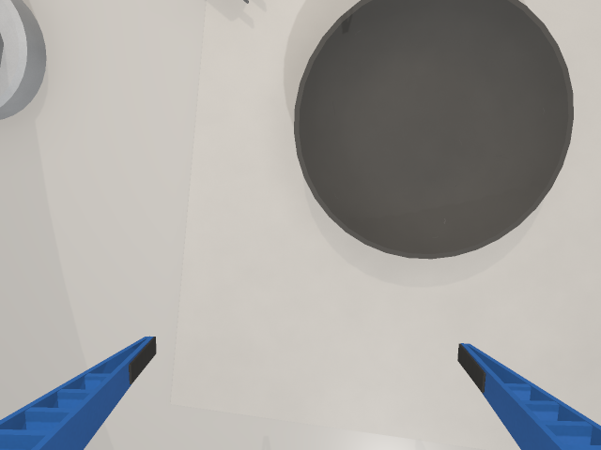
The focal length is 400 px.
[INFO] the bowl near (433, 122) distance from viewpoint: 25.9 cm
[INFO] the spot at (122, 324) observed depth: 29.4 cm
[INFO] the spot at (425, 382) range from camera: 29.1 cm
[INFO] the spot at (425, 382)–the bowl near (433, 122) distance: 18.2 cm
